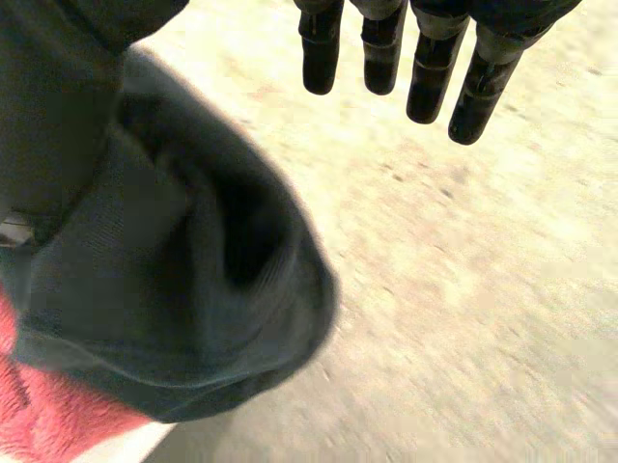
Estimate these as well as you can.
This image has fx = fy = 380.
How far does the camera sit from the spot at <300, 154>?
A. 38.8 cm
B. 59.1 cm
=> B.
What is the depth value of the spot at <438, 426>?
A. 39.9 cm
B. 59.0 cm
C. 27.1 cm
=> B.
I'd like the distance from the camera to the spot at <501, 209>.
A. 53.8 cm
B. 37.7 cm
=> A.
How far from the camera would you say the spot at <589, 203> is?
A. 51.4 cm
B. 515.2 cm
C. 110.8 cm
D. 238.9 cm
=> A.
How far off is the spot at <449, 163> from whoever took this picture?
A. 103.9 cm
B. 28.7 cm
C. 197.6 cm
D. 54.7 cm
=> D.
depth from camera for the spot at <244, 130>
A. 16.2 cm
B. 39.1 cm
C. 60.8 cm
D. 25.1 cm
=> C.
